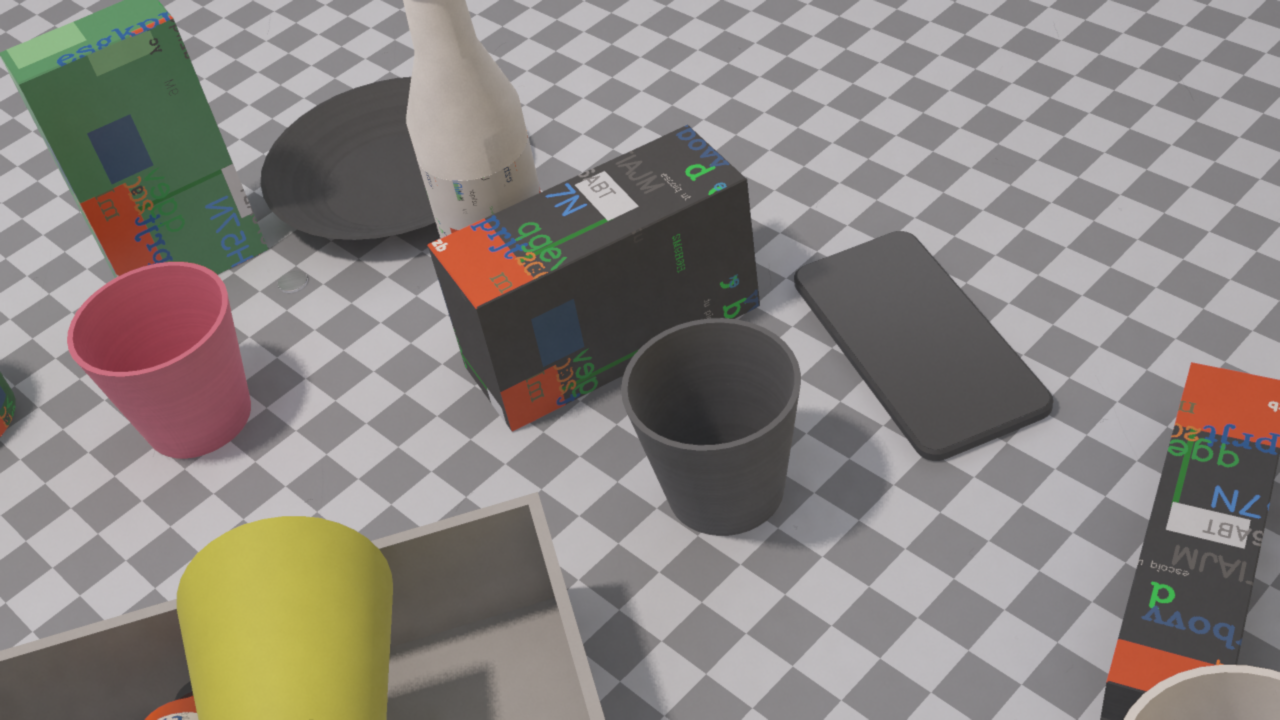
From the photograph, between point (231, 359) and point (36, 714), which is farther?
point (231, 359)

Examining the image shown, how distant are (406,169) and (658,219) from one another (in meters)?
0.266

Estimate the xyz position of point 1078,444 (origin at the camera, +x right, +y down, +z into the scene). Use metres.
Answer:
(0.219, 0.042, 0.753)

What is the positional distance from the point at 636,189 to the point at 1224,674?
38.8cm

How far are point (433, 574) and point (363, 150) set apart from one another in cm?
39.8

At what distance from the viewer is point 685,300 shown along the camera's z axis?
81.6 centimetres

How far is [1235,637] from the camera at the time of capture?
624 millimetres

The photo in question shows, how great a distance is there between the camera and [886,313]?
2.699 ft

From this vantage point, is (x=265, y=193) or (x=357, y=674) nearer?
(x=357, y=674)

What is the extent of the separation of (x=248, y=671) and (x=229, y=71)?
634mm

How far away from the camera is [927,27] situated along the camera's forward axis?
1017 mm

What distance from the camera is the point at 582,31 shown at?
42.06 inches

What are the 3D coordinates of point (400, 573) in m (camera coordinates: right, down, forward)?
(-0.109, 0.097, 0.683)

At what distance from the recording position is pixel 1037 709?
655 millimetres

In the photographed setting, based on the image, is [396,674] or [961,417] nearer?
[396,674]

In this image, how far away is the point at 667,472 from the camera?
708mm

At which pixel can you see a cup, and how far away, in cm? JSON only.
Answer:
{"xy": [714, 406], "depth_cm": 76.3}

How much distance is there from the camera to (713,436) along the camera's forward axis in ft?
2.542
